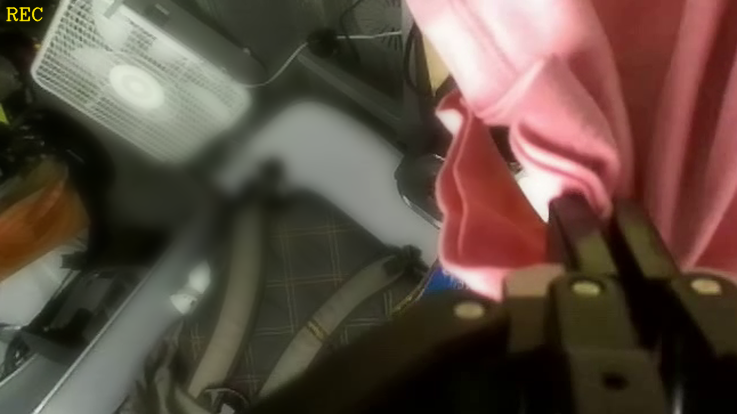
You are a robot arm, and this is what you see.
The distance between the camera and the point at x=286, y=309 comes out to 1.60 meters.
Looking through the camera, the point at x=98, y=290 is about 2.33 meters away.
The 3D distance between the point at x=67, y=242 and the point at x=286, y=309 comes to 1.74 meters.
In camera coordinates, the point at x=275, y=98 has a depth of 2.27 meters.
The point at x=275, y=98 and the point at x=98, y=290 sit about 0.69 meters from each other.
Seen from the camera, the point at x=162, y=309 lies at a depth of 1.63 meters.
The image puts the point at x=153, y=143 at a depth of 2.53 meters.
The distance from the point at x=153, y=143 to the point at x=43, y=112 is 0.47 meters.
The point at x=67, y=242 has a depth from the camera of 3.08 meters.
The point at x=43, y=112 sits 2.75 meters from the camera.
